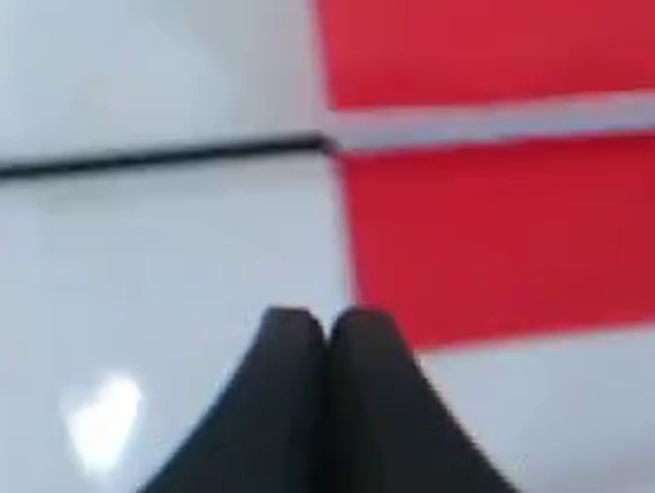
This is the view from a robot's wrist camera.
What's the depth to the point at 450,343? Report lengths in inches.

10 in

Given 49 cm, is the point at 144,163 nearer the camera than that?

Yes

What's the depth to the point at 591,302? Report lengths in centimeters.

27 cm

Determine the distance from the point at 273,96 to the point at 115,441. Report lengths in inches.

3 in

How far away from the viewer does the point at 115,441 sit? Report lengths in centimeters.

25 cm

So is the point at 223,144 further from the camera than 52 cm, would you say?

No

